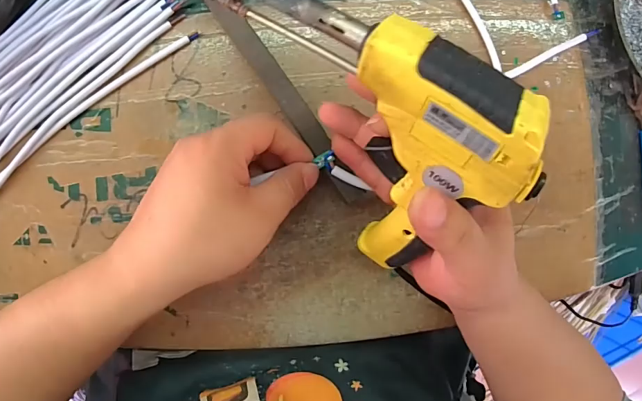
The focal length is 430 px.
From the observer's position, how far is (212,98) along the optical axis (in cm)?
29.8

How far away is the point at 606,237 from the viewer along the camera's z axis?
33.5 centimetres

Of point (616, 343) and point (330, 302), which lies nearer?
point (330, 302)

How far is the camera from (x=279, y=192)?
23.8 centimetres

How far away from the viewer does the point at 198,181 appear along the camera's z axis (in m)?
0.21

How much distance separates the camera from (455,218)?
0.18 metres

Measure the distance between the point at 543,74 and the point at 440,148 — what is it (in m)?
0.21

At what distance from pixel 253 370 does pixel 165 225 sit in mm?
139

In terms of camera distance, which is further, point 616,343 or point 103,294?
point 616,343

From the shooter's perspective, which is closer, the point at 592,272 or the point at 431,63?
the point at 431,63

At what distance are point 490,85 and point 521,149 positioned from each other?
0.03 metres

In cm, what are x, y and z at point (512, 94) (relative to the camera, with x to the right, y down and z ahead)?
(7.4, -3.8, 14.9)

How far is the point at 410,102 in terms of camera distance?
0.16m

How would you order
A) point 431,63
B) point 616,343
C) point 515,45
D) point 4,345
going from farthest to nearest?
point 616,343
point 515,45
point 4,345
point 431,63

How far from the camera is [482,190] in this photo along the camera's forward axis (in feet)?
0.58

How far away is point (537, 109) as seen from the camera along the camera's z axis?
0.483 feet

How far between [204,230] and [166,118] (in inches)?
4.99

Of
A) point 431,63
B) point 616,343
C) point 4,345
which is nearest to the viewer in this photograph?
point 431,63

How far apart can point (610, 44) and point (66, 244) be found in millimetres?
520

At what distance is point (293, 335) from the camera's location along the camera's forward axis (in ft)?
1.04

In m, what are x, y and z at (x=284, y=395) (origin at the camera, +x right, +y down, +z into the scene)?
(-0.020, 0.131, 0.264)

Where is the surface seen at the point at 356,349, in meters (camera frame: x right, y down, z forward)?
(0.029, 0.111, 0.305)

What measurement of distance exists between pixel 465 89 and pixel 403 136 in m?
0.04
